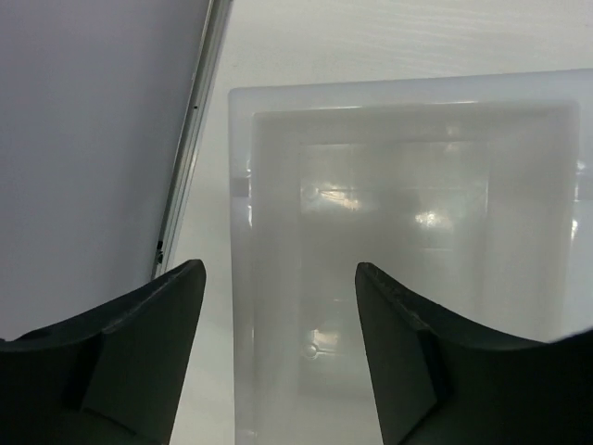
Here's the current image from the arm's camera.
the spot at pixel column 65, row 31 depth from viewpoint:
155 mm.
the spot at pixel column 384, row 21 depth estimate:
188 mm.
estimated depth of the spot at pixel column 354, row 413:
212 mm.
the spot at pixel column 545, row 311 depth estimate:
184 mm.
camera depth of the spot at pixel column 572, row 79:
172 mm.
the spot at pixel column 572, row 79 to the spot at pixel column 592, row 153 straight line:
37 mm.
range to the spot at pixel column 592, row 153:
173 mm.
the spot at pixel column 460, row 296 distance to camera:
193 mm.
